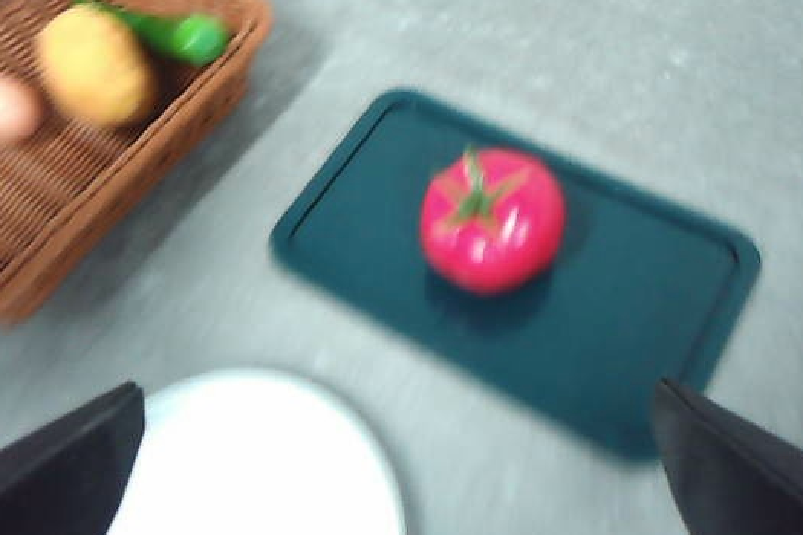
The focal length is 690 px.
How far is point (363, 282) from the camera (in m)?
0.419
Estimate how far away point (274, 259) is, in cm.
43.1
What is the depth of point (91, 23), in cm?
44.4
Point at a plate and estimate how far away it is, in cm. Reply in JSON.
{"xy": [263, 497], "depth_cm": 36.7}
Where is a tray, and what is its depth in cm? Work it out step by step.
Location: (629, 315)
Edge pixels: (336, 150), (714, 365)
Size in pixels = √((714 - 336)² + (365 - 150)²) = 435 px
Real size ≈ 26.3 cm
Distance from the camera = focal length · real size / size in pixels = 690 · 26.3 / 435 = 41.7 cm
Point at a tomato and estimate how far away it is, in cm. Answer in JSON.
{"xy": [491, 222], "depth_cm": 35.9}
